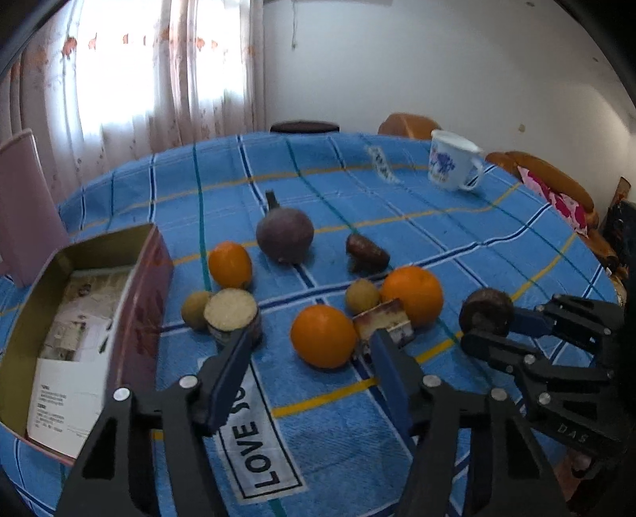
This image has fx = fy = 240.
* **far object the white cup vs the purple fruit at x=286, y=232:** The white cup.
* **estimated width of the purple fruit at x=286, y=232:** 46 millimeters.
